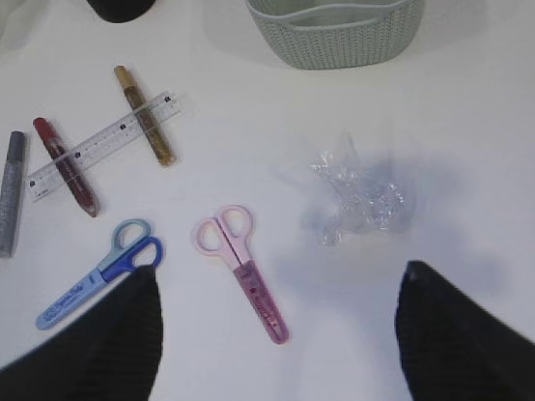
Is the pink scissors at [245, 269] on the gripper's right or left side?
Left, as far as I can tell.
My fingers vs the crumpled plastic sheet at [361, 200]: how far apart, left to right?
Around 3.0 inches right.
Let me know the depth of the crumpled plastic sheet at [361, 200].
It's about 15.6 inches away.
Where along the depth axis is the pink scissors at [245, 269], counting from the camera?
That's 15.3 inches.
